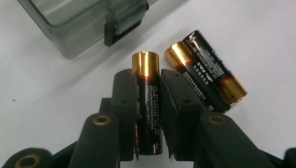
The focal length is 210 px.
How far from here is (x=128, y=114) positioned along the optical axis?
7.5 centimetres

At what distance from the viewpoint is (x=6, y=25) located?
4.79 inches

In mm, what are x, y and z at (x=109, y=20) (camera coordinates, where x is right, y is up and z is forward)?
(-20, 32, 105)

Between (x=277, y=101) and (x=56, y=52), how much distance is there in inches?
5.80

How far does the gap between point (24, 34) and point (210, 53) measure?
11.5 centimetres

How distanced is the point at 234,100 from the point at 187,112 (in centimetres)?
6.4

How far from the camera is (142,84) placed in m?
0.100

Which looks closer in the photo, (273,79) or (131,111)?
(131,111)

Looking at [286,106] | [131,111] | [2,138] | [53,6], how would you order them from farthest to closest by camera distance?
[286,106] → [53,6] → [2,138] → [131,111]

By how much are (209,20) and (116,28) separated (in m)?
0.079

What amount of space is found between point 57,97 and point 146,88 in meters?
0.055

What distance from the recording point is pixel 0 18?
0.400 feet

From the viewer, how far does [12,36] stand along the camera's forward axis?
0.121 meters

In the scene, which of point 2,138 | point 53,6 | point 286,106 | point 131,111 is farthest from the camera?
point 286,106

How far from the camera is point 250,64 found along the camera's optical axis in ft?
0.501

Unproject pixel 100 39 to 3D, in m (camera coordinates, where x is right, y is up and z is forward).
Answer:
(-0.030, 0.028, 0.129)

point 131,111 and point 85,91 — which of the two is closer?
point 131,111

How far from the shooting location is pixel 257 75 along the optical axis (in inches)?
5.98

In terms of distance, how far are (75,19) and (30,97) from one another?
5.8 centimetres

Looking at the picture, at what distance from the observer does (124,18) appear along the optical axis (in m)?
0.106

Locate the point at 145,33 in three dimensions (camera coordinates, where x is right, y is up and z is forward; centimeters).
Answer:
(-0.2, 3.4, 14.1)

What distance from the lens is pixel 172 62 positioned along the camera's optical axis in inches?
5.12

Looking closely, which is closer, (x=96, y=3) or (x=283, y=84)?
(x=96, y=3)
